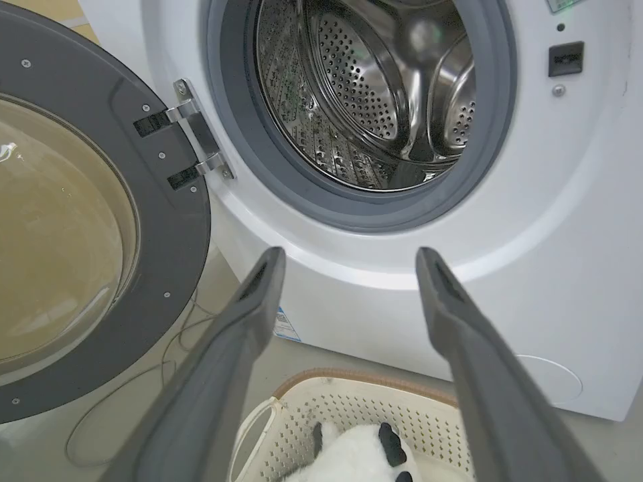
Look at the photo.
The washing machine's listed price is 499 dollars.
Input: Judging by depth only, is the surface at <611, 199> nearer to the viewer than the surface at <463, 168>?
Output: yes
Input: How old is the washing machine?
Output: I can't tell the washing machine's age from the photo.
Input: For this image, determine the depth of the surface at <502, 292>.
Output: approximately 14.1 inches
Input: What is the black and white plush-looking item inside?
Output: A perforated basket
Input: Give me the range from the camera to the metal hinge at pixel <198, 137>.
Output: approximately 17.6 inches
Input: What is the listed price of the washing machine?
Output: The listed price is 499 dollars.
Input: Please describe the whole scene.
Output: A white front-loading washing machine stands with its round door swung open to the left, showing an empty-looking metal drum. On the floor in front of it is a cream basket with a black and white plush-looking item in it. Two dark gripper fingers reach in from the bottom of the view.
